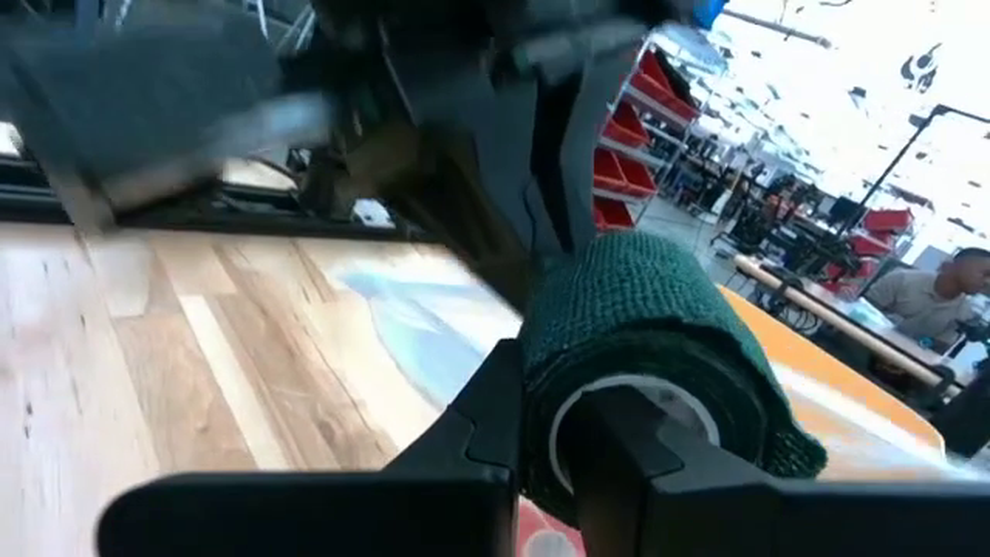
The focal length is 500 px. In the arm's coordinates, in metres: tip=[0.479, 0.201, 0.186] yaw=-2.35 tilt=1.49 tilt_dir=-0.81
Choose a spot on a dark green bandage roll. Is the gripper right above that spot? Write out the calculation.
Dark green bandage roll: at (650, 348)
Where the gripper would land: (545, 367)
Error right in the image ≈ 0.008 m
Error up in the image ≈ -0.018 m, after correcting for the viewing angle (in raw pixels, the point is above the landing spot)
Image right, in the arm's axes = (cos(yaw), sin(yaw)) = (cos(-2.35), sin(-2.35)) = (-0.703, -0.711)
Image up, in the arm's axes = (-sin(yaw), cos(yaw)) = (0.711, -0.703)
Move = error right × image right + error up × image up = 0.008 × (-0.703, -0.711) + (-0.018) × (0.711, -0.703) = (-0.018, 0.007) m
Goal = tip + move = (0.479, 0.201) + (-0.018, 0.007) = (0.461, 0.208) m
Distance to move = √((-0.018)² + 0.007²) = 0.019 m
Lined up (within 0.02 m)? 0.019 < 0.02, so yes
